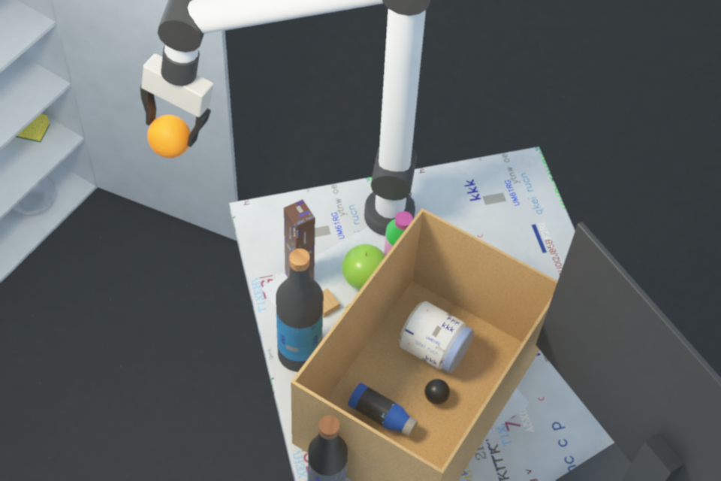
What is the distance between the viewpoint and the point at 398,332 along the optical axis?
2.03 metres

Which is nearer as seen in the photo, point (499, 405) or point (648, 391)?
point (648, 391)

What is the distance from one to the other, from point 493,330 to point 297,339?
1.202 ft

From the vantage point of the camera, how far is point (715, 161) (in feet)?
11.32

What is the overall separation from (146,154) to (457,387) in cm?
138.6

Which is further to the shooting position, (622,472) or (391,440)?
(622,472)

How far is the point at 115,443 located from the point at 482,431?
4.313 feet

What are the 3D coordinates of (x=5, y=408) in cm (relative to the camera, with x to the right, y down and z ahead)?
(-88.6, 41.9, 292.0)

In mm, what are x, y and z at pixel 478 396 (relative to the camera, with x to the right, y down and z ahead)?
(199, 262, 1969)

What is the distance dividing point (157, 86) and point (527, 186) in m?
0.72

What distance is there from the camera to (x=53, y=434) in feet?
9.47

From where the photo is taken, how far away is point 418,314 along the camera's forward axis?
76.72 inches

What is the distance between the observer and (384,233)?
83.95 inches

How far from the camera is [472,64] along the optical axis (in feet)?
11.90

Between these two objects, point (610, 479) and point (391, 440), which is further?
point (610, 479)

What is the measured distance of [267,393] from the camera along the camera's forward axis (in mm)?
2973

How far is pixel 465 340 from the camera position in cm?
193.1
